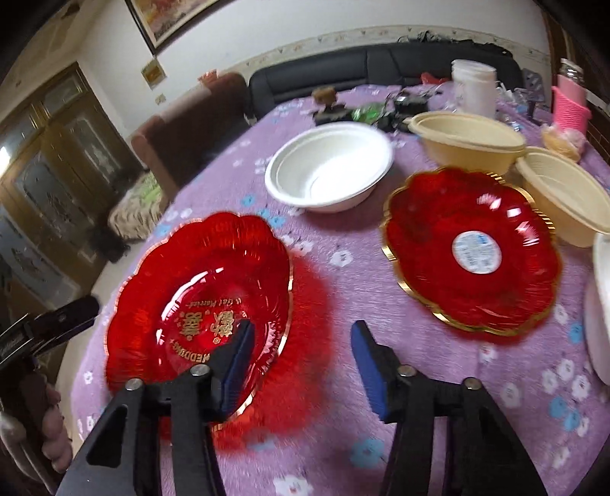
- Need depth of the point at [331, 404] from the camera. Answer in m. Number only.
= 0.130
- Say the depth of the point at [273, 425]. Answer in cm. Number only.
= 12.9
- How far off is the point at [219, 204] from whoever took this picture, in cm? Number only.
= 31.1
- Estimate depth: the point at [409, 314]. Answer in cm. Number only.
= 14.8
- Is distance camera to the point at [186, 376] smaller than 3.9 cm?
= No
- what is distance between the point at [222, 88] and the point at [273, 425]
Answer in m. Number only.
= 1.754
